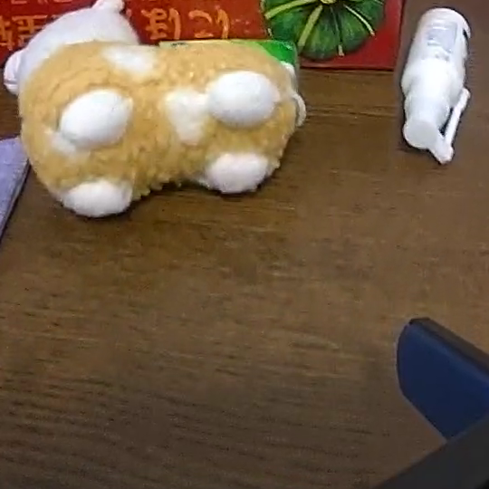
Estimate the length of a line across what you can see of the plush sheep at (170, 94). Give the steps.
Physical size ≈ 10.3 cm
Edges: (20, 120), (296, 73)
Size in pixels = √((296 − 20)² + (120 − 73)²) = 280 px
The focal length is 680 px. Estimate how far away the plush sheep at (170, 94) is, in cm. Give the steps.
Depth = focal length × physical size / size in pixels = 680 × 10.3 / 280 = 25.0 cm
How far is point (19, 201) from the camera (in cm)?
27.1
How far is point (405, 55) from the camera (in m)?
0.341
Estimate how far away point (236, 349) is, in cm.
20.8
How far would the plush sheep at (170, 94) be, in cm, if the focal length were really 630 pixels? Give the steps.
Depth = focal length × physical size / size in pixels = 630 × 10.3 / 280 = 23.2 cm
